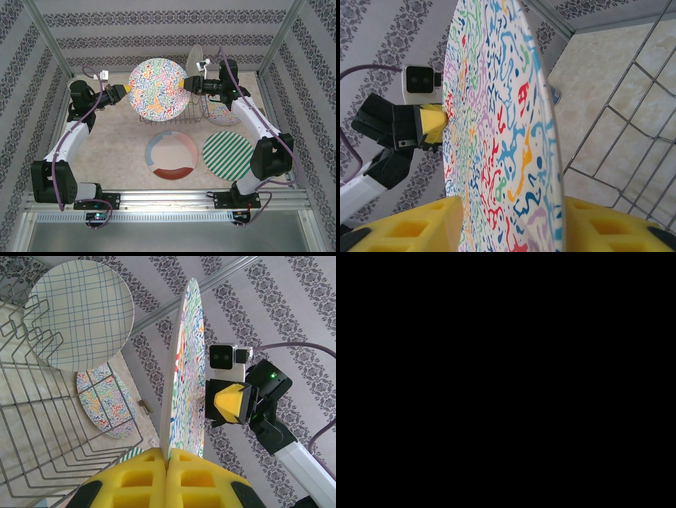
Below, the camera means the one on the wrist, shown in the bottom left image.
Q1. Width of the pale checked plate at pixel [78, 313] please. I need it in cm.
A1. 24.5cm

Q2. Need the farther of the dish rack at pixel [31, 413] and the pale checked plate at pixel [78, 313] from the camera.
A2. The pale checked plate

Q3. Any idea how far the dish rack at pixel [31, 413] is from the pale checked plate at pixel [78, 313], in cm?
A3. 23.4cm

